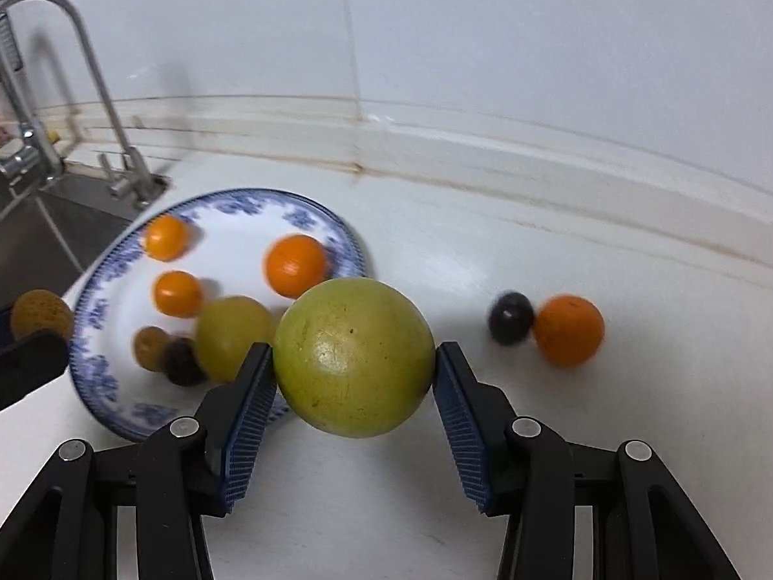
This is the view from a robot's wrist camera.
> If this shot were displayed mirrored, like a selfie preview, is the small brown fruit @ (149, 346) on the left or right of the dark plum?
right
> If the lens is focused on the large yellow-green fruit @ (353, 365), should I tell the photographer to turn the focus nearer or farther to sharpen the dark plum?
farther
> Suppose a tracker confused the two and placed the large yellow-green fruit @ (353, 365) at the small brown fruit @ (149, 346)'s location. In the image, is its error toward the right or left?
left
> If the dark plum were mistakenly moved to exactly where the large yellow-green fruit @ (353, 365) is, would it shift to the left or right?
left
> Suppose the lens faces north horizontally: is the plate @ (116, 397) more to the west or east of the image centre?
west
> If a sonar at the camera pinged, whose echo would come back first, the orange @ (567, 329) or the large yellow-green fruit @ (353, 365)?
the large yellow-green fruit
